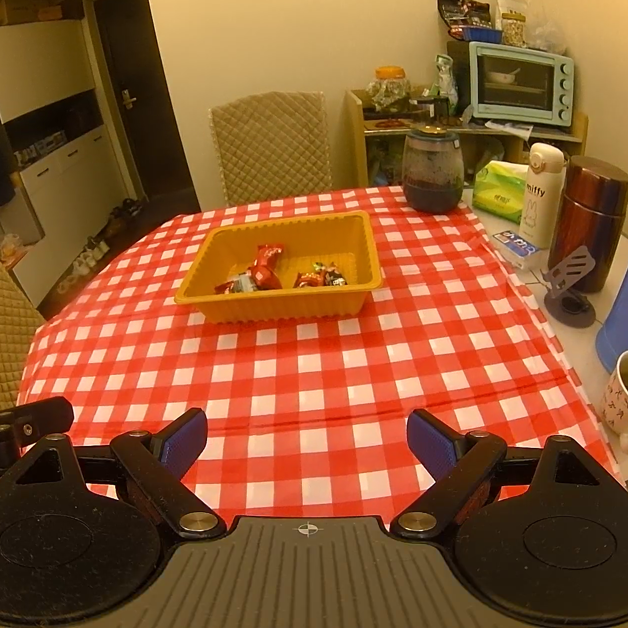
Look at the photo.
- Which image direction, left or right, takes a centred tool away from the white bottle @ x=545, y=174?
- Left.
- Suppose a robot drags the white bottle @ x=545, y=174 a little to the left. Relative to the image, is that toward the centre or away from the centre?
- Toward the centre.
